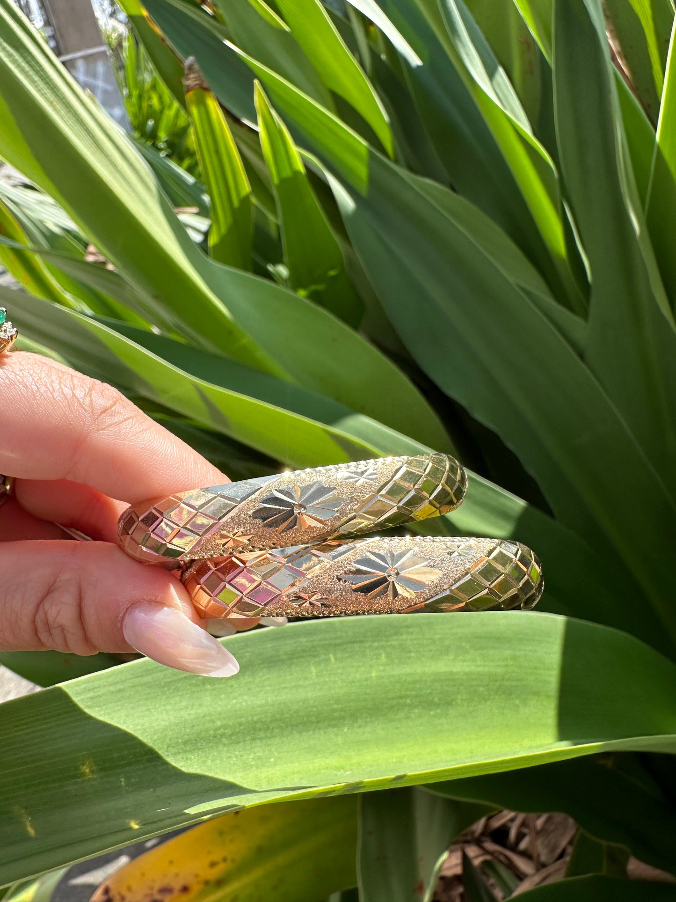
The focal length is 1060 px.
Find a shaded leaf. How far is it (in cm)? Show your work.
Position in the image: (305, 223)
Endpoints: (256, 87), (350, 324)
Apparent size = sqrt((350 - 256)^2 + (324 - 87)^2) = 255 px
Real size: about 8.0 cm
Distance from the camera = focal length * real size / apparent size = 1060 * 8.0 / 255 = 33.3 cm
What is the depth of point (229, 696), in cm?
21.4
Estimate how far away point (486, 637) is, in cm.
21.6
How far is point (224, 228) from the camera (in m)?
0.35
